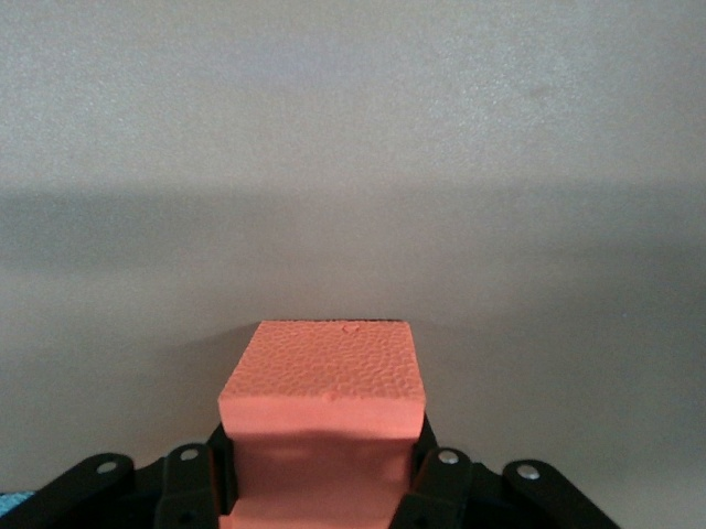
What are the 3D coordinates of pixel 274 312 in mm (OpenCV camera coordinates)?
(-33, 18, 174)

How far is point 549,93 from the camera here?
15.9 cm

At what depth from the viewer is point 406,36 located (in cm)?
15.1

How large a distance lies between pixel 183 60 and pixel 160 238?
65mm

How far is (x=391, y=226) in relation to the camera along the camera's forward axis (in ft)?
0.55

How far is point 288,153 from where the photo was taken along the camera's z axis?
0.16m

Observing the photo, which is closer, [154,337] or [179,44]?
[179,44]

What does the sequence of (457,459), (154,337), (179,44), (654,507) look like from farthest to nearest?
(654,507), (154,337), (179,44), (457,459)

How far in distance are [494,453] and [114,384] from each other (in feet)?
0.56

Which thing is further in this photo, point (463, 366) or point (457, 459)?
point (463, 366)

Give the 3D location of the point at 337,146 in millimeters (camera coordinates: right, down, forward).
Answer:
(-7, -46, 159)

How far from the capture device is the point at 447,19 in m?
0.15

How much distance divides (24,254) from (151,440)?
92mm

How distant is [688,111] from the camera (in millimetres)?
164

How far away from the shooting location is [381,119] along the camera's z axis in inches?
6.20

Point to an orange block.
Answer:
[323, 379]

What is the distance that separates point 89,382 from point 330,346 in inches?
4.25

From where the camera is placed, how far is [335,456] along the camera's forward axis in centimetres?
12.2
